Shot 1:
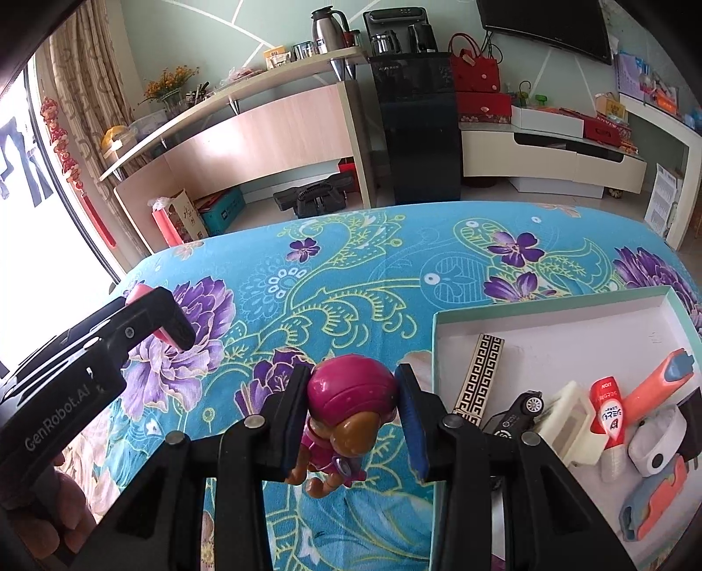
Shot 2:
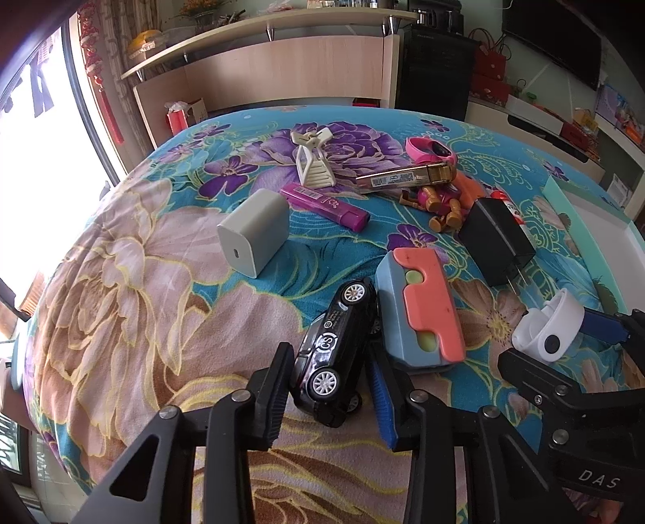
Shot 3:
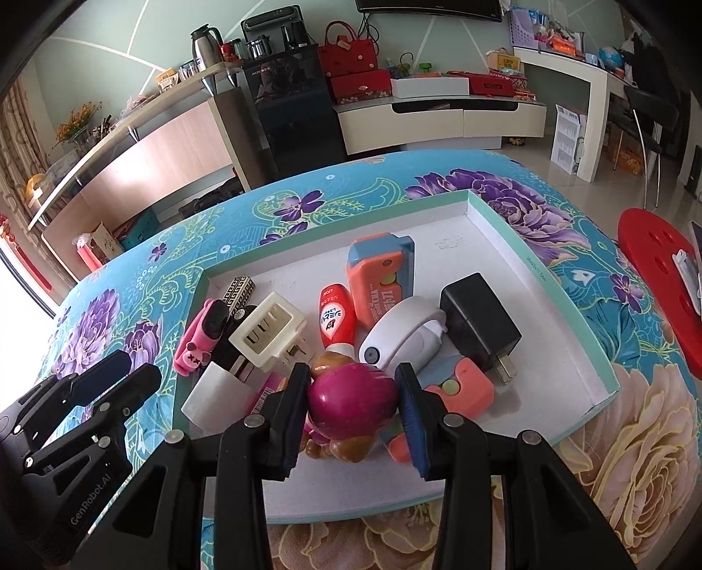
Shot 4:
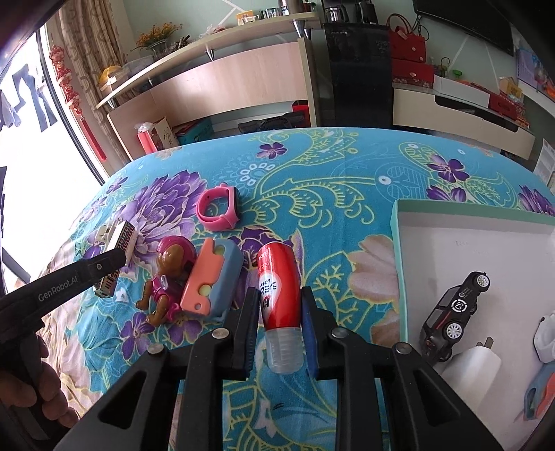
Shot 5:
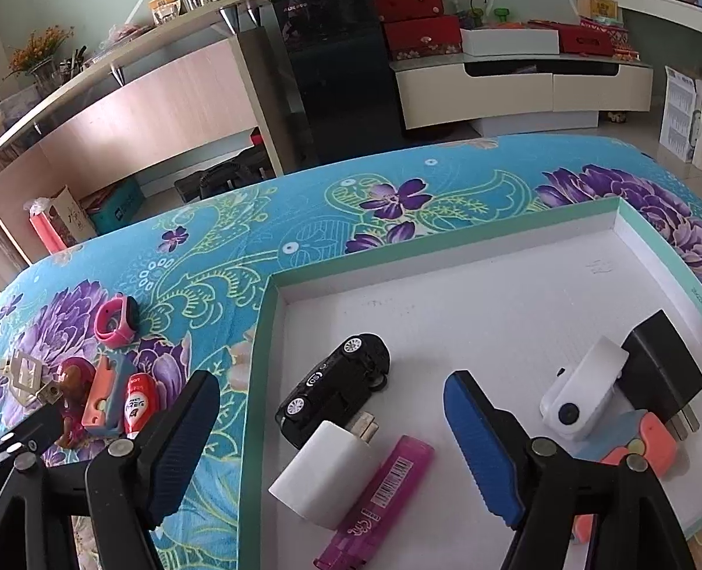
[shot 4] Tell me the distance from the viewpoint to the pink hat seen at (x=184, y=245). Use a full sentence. The camera depth at the pink hat seen at (x=184, y=245) is 17.2 centimetres.
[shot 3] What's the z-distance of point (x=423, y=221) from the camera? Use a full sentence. The photo places point (x=423, y=221) at a depth of 25.7 centimetres.
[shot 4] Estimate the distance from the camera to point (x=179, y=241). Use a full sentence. The depth of point (x=179, y=241) is 17.1 centimetres.
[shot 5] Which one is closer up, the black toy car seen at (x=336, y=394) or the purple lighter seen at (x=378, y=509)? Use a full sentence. Between the purple lighter seen at (x=378, y=509) and the black toy car seen at (x=336, y=394), the nearer to the camera turns out to be the purple lighter.
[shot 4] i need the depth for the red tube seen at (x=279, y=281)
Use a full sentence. In camera coordinates, the red tube seen at (x=279, y=281) has a depth of 11.2 centimetres.
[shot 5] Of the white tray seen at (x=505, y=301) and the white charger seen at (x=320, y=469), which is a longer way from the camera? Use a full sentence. Out of the white tray seen at (x=505, y=301) and the white charger seen at (x=320, y=469), the one further from the camera is the white tray.
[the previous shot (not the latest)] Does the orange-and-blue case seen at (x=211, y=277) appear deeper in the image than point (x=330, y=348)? Yes.
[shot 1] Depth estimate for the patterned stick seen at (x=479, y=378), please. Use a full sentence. The distance from the camera to the patterned stick seen at (x=479, y=378) is 16.0 centimetres.
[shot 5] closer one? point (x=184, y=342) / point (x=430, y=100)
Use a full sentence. Measured from the camera, the closer of point (x=184, y=342) and point (x=430, y=100) is point (x=184, y=342).
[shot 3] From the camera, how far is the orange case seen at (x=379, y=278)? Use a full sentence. The depth of the orange case seen at (x=379, y=278) is 15.4 centimetres.
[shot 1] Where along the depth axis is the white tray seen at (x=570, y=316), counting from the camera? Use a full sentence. The z-distance from the camera to the white tray seen at (x=570, y=316) is 17.3 centimetres.
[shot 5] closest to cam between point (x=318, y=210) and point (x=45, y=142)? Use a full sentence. Comparing point (x=318, y=210) with point (x=45, y=142), the nearer to the camera is point (x=318, y=210).
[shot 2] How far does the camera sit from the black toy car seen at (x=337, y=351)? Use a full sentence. The black toy car seen at (x=337, y=351) lies at roughly 9.9 centimetres from the camera.
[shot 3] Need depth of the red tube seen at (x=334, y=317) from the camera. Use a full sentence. The estimated depth of the red tube seen at (x=334, y=317) from the camera is 18.6 centimetres.
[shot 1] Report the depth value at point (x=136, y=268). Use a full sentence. The distance between the lens and point (x=136, y=268) is 45.4 centimetres.
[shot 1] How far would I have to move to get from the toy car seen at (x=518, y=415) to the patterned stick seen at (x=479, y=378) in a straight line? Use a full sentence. The 3D distance between the toy car seen at (x=518, y=415) and the patterned stick seen at (x=479, y=378) comes to 4.2 centimetres.
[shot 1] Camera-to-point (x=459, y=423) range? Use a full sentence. The camera sees point (x=459, y=423) at a depth of 7.4 centimetres.
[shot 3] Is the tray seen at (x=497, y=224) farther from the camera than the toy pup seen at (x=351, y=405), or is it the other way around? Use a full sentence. Checking the tray seen at (x=497, y=224) against the toy pup seen at (x=351, y=405), the farther from the camera turns out to be the tray.
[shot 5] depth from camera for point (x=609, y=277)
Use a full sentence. Relative to the camera, point (x=609, y=277) sits at a depth of 21.0 centimetres.
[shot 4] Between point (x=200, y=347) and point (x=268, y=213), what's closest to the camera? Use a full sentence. Of point (x=268, y=213) and point (x=200, y=347), the one nearer the lens is point (x=200, y=347).
